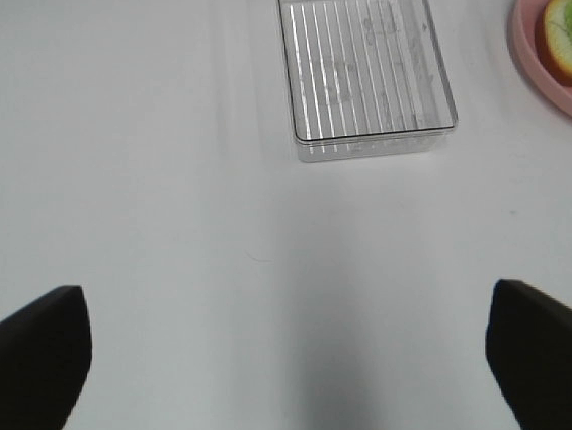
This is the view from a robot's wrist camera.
Operator: What's nearer the camera in this picture, the surface at (x=18, y=336) or the surface at (x=260, y=326)?
Robot: The surface at (x=18, y=336), I think.
Operator: how far away is the surface at (x=70, y=188) from the camera in this shot
Round it.
Robot: 0.42 meters or so.
Operator: The surface at (x=213, y=282) closer than 0.7 meters to the lens? (yes/no)
Robot: Yes.
Operator: Report the point-to-point distance between the surface at (x=252, y=184) and the surface at (x=18, y=336). Round it.
Robot: I'd say 0.34 meters.
